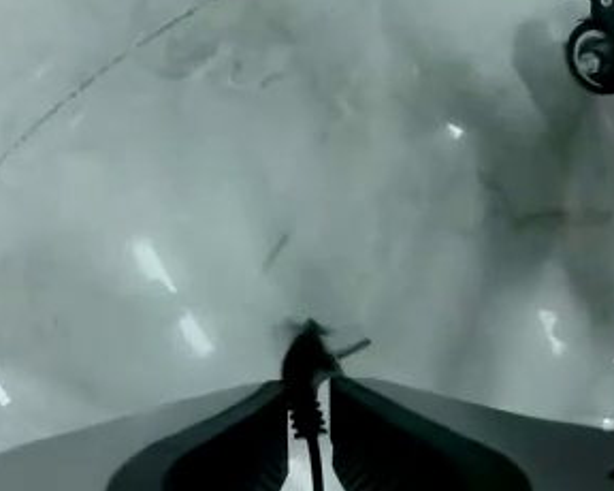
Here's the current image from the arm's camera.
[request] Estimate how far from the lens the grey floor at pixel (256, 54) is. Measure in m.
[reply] I'd estimate 0.133 m.
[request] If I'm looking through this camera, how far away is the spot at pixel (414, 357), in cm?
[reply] Roughly 15.7 cm from the viewpoint.
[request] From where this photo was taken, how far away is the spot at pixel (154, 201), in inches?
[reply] The depth is 5.5 in.
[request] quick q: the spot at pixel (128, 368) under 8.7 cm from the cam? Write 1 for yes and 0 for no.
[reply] 0
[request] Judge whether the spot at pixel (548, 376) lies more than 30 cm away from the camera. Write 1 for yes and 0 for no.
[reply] 0
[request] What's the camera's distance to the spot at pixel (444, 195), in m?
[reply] Maybe 0.148 m.
